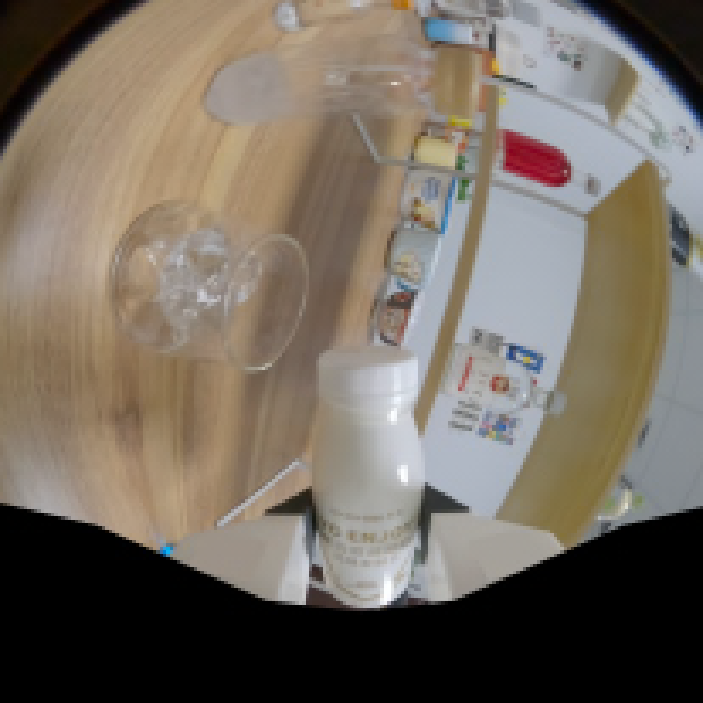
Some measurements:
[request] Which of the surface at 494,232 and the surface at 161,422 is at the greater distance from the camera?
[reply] the surface at 494,232
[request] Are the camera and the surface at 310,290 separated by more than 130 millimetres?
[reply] yes
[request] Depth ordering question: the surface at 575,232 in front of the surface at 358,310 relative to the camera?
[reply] no
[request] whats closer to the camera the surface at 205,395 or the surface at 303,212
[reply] the surface at 205,395
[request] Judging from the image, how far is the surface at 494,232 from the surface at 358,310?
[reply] 1735 millimetres
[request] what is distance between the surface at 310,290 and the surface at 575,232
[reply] 2207 millimetres
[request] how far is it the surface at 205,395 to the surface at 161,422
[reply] 47 millimetres
